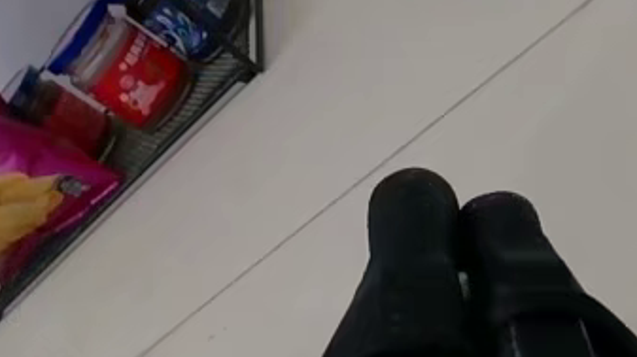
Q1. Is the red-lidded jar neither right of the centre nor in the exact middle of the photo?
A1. Yes

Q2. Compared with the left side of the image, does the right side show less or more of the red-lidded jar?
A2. Less

